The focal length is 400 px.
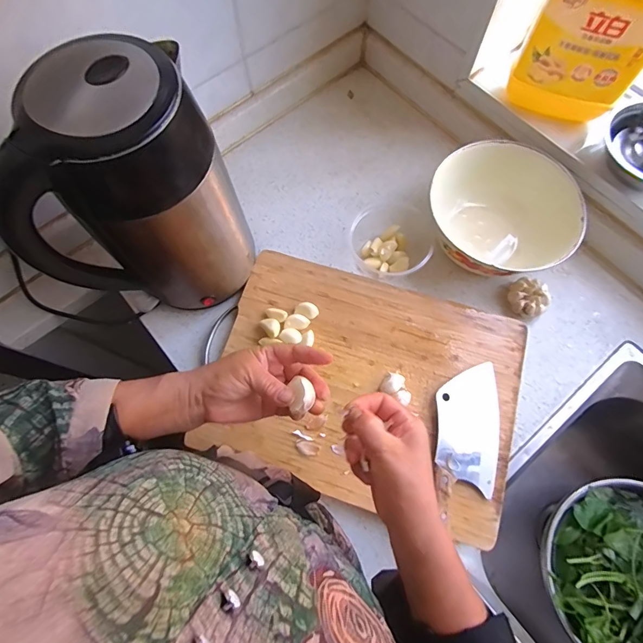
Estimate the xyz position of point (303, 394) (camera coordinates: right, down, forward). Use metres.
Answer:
(-0.016, 0.066, 0.360)

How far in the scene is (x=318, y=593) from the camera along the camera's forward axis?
0.243 metres

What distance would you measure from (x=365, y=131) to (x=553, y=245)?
359 millimetres

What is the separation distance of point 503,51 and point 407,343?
1.554ft

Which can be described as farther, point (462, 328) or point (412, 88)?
point (412, 88)

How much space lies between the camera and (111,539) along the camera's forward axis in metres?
0.205

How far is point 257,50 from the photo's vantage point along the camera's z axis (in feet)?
1.966

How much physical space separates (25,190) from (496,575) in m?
0.801

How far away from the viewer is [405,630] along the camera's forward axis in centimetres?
32.4

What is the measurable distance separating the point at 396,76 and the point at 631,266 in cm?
49.5

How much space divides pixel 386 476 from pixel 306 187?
1.581ft

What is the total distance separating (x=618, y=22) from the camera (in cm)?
44.6

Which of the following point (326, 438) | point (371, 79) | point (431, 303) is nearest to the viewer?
point (326, 438)

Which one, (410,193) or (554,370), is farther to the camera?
(410,193)

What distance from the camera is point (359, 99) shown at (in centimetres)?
71.5

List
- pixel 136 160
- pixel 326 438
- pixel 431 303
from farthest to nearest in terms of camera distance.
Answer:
pixel 431 303 → pixel 326 438 → pixel 136 160

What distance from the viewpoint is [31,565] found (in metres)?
0.182

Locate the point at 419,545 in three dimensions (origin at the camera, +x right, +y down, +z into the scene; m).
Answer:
(0.076, 0.174, 0.308)

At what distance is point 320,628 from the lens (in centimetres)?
22.7

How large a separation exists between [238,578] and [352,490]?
0.278 meters

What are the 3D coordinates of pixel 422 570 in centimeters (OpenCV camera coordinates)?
(7.8, 19.2, 30.6)

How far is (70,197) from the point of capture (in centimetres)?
34.4
